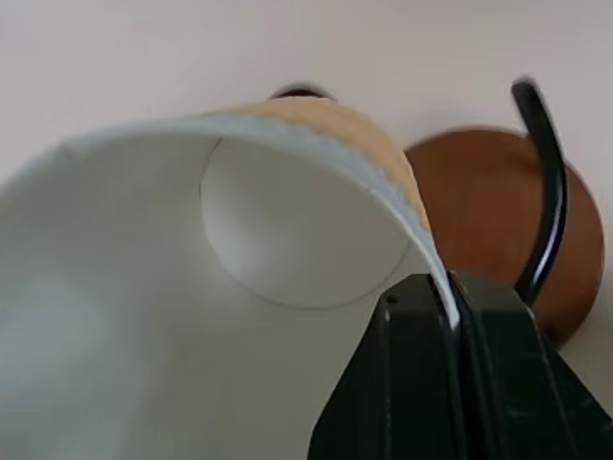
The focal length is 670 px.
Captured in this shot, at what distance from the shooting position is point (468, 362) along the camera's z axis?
6.9 centimetres

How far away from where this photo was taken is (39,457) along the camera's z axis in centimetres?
9.5

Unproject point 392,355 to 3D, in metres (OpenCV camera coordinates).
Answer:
(0.009, 0.013, 0.069)

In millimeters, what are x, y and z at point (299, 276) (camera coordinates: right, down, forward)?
(-1, 12, 167)

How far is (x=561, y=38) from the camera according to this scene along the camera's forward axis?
10.82 inches

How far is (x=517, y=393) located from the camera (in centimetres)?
6.4

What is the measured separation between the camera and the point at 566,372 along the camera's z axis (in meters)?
0.066

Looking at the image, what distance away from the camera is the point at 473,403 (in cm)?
6.6

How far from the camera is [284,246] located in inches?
6.50

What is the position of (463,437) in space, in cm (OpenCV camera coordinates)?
(1.5, 2.0, 6.3)

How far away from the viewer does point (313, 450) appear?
0.208 feet

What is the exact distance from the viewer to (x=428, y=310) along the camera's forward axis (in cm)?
7.7
